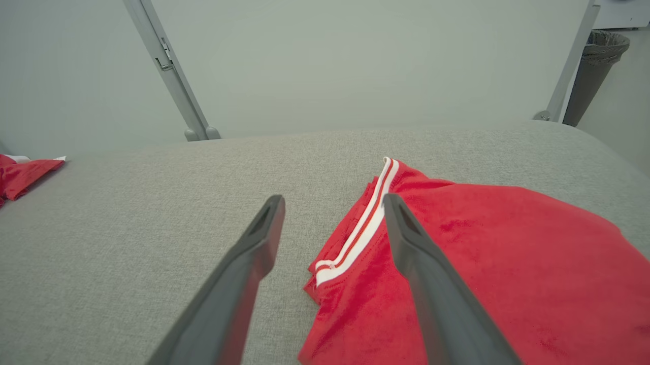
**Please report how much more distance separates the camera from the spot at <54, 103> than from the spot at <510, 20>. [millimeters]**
290

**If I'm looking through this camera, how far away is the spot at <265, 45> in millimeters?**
586

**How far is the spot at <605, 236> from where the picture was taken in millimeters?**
165

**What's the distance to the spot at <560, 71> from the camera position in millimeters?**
516

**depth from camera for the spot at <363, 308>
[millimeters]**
156

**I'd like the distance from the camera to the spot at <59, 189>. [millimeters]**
358

